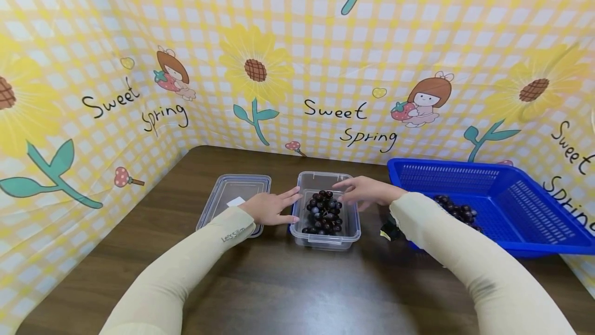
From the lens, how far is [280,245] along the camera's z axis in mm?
495

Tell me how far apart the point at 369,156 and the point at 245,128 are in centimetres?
39.3

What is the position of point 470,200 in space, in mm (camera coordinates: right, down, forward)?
(462, 101, 638)

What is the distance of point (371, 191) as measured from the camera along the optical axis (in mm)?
414

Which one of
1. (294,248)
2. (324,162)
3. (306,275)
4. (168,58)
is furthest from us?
(324,162)

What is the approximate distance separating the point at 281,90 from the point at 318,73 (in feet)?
0.348

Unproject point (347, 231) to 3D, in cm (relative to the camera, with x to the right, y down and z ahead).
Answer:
(9.5, 16.6, 53.2)

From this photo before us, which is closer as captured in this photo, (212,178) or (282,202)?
(282,202)

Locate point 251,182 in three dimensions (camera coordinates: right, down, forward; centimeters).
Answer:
(-15.6, 4.6, 63.5)

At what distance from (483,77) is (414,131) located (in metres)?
0.189

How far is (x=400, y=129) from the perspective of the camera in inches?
24.29

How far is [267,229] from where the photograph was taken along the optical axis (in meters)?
0.524

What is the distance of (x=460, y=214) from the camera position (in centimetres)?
51.4

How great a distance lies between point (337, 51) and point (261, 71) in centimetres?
18.2

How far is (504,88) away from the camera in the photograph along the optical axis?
1.647 ft

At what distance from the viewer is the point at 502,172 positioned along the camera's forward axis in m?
0.593

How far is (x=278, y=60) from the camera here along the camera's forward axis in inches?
19.42

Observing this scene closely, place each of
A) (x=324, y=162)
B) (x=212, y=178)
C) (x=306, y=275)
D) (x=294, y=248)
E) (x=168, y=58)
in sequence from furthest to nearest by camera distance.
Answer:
(x=324, y=162)
(x=212, y=178)
(x=168, y=58)
(x=294, y=248)
(x=306, y=275)

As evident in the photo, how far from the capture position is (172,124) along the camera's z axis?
2.300ft

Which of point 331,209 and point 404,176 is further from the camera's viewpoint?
point 404,176

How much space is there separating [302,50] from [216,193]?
431 mm

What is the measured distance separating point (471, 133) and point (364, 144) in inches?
10.89

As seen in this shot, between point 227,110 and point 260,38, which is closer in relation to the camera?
point 260,38
